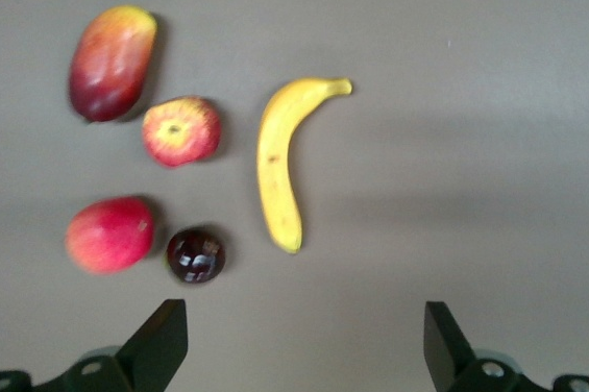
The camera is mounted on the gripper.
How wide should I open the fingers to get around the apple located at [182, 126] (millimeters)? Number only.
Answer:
71
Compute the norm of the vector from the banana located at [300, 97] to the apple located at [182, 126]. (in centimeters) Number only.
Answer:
11.5
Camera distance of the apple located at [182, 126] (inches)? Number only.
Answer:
14.7
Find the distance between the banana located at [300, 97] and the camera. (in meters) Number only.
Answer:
0.403
